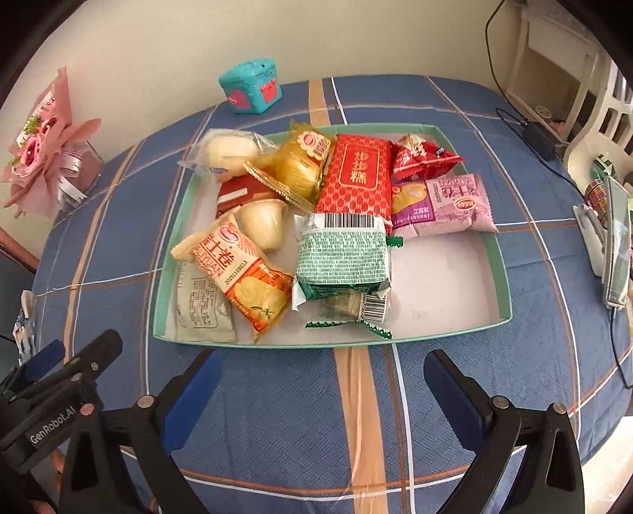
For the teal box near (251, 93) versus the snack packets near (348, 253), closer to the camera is the snack packets.
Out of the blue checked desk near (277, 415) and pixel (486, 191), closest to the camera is the blue checked desk near (277, 415).
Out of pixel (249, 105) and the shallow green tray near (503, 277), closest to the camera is the shallow green tray near (503, 277).
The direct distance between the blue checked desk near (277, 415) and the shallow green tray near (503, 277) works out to 20.6 centimeters.
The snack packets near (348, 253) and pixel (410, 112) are 28.4 centimeters apart.
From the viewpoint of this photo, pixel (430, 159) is 18.7 centimeters away.
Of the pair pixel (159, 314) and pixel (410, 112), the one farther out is pixel (410, 112).
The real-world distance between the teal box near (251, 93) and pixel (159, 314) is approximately 33.8 centimeters.
